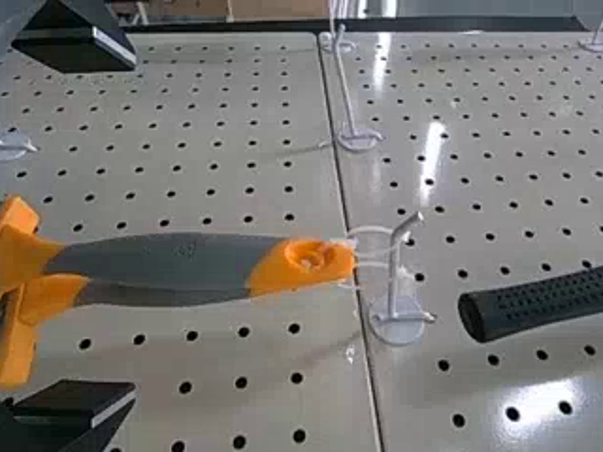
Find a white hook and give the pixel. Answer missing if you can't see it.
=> (392, 274)
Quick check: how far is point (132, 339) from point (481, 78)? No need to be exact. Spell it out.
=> forty centimetres
